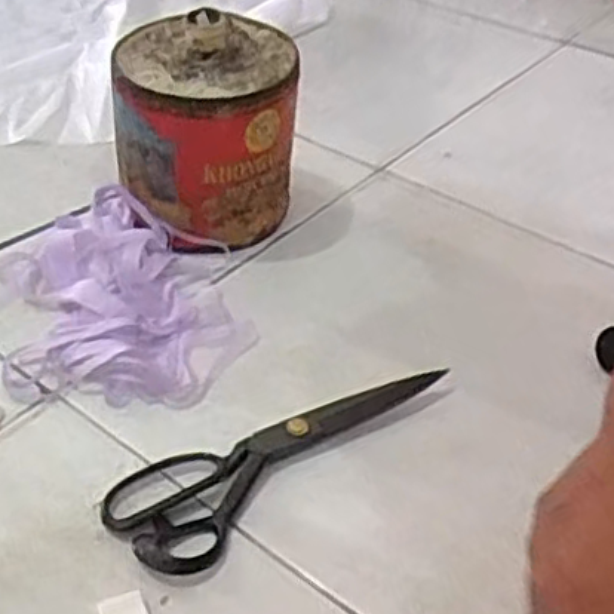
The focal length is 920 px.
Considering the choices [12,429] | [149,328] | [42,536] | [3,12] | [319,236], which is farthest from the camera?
[3,12]

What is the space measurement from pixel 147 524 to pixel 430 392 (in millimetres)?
220

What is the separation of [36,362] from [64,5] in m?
0.687

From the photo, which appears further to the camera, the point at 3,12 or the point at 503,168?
the point at 3,12

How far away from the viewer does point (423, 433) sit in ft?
2.042

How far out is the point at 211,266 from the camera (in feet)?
2.442

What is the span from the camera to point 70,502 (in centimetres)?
55.9

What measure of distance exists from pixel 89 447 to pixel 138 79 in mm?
278

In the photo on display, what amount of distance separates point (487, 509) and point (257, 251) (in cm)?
29.4

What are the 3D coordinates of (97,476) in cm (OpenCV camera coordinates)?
(-13.2, 10.6, 57.3)

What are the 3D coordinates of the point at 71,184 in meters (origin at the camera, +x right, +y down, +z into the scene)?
(-0.218, -0.113, 0.833)

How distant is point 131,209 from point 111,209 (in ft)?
0.051

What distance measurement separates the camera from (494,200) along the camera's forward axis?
0.857 meters

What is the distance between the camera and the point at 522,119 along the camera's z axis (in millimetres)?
975

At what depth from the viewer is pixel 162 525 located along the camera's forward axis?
0.541 meters

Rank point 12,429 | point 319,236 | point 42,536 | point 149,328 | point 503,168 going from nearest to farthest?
point 42,536
point 12,429
point 149,328
point 319,236
point 503,168

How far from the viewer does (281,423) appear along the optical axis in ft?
1.962

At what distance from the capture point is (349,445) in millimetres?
605

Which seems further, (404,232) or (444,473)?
(404,232)

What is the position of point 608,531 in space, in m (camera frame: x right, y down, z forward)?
(0.115, 0.086, 0.366)

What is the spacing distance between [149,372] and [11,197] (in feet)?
0.895

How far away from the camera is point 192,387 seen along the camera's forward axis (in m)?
0.634

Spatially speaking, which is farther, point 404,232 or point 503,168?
point 503,168
